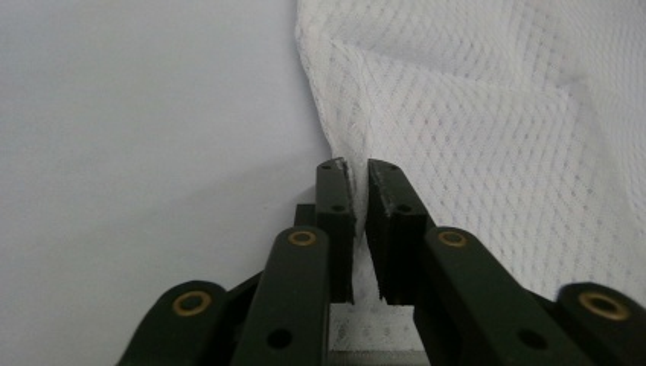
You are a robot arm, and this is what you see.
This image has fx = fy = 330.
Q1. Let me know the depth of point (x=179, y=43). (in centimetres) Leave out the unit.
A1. 11.5

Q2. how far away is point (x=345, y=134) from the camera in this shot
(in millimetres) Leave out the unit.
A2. 108

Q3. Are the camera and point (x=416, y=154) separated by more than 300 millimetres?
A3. no

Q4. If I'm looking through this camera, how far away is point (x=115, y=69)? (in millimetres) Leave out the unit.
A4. 106

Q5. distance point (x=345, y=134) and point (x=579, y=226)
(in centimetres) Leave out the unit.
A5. 12.0

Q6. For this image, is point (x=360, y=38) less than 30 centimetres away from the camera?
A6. yes

